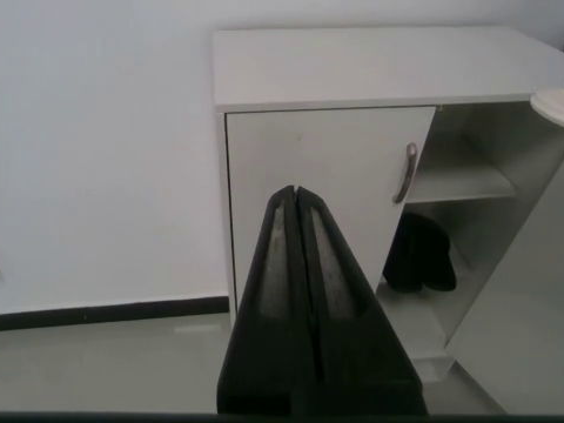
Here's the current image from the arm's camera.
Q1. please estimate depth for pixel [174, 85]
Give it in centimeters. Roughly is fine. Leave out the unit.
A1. 58

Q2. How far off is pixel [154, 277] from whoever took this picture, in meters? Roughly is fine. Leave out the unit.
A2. 0.86

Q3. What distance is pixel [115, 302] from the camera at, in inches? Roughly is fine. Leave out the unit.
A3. 35

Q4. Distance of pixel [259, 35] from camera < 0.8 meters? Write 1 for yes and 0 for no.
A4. 1

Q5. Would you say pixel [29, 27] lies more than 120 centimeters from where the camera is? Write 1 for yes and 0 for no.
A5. 0

